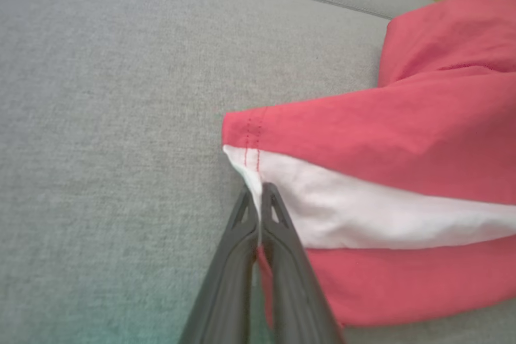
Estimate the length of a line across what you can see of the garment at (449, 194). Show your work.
True span ≈ 15.2 cm
Opposite edges: (380, 72), (508, 297)
Span in the image = √((508 − 380)² + (297 − 72)²) = 259 px
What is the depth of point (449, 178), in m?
0.13
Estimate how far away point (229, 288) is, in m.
0.06
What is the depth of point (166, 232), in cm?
10.0
